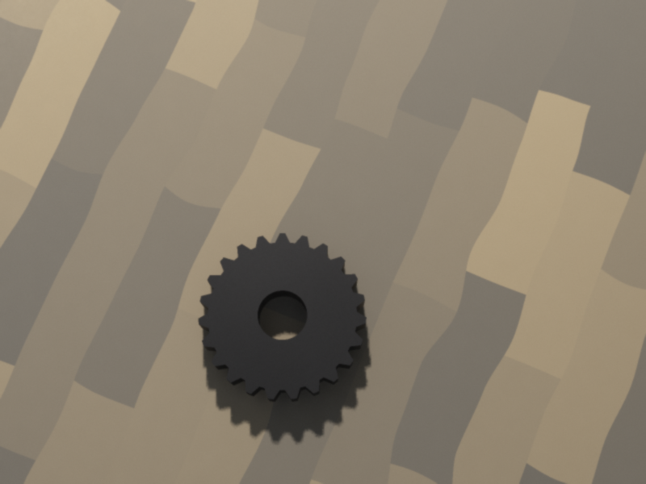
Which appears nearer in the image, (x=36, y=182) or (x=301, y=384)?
(x=301, y=384)

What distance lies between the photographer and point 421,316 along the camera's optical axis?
28.8 cm

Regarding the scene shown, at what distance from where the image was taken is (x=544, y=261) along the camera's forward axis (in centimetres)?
29.2

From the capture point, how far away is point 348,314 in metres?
0.279

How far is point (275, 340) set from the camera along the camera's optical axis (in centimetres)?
27.8

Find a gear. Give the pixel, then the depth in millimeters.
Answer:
[266, 284], 281 millimeters

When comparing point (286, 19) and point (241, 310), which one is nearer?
point (241, 310)

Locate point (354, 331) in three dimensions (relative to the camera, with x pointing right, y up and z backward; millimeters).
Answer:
(8, -24, -278)

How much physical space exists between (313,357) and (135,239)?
6.1 cm

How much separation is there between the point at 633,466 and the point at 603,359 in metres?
0.029

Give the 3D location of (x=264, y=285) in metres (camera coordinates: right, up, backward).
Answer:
(-0.016, -0.012, -0.281)

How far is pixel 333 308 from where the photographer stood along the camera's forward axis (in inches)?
11.00

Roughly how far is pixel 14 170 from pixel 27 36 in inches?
1.60

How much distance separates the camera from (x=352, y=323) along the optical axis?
0.278 metres

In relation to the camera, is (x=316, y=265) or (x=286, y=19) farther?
(x=286, y=19)

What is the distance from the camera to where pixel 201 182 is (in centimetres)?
29.7

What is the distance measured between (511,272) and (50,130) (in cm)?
13.6

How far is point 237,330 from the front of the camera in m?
0.278
